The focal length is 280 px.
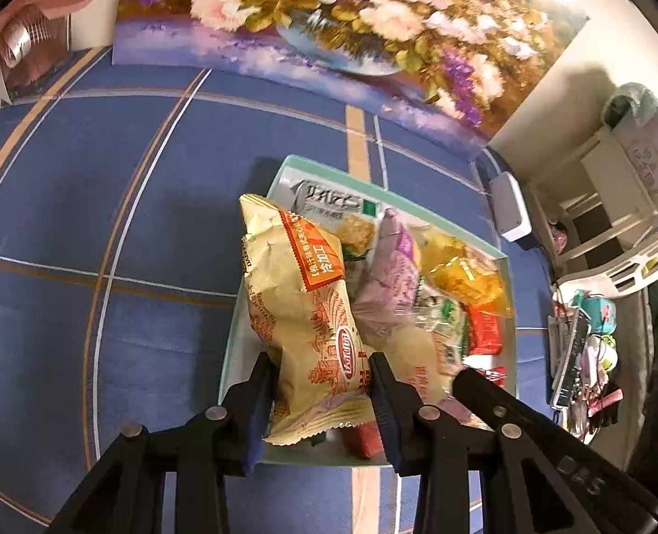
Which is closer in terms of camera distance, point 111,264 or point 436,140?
point 111,264

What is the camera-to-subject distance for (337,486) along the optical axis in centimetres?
16.6

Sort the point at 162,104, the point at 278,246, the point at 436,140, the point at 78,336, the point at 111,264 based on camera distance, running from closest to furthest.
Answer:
the point at 278,246 → the point at 78,336 → the point at 111,264 → the point at 162,104 → the point at 436,140

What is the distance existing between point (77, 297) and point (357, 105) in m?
0.390

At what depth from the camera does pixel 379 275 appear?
7.92 inches

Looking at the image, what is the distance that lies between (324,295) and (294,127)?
0.257m

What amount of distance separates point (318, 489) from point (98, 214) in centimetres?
27.6

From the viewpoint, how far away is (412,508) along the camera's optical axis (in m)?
0.176

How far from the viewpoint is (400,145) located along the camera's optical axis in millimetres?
356

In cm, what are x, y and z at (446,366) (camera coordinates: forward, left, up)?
(15.0, -7.0, -5.8)

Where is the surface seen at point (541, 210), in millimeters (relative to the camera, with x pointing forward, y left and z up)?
(505, -483, 139)

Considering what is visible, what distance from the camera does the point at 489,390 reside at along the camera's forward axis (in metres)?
0.110

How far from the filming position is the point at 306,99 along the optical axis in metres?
0.321

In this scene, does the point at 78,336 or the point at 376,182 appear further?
the point at 376,182

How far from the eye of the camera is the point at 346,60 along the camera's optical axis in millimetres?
293

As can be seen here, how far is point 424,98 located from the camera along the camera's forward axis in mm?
337

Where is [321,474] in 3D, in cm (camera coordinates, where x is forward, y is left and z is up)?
(16.7, 0.4, -15.1)

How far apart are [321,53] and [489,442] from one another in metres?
0.395

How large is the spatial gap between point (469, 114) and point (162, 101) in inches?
16.38

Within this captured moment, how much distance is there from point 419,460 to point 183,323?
0.170 metres

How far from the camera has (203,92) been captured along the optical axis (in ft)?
0.863

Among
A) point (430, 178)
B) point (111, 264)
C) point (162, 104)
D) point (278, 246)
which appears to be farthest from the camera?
point (430, 178)

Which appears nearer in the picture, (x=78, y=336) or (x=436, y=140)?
(x=78, y=336)
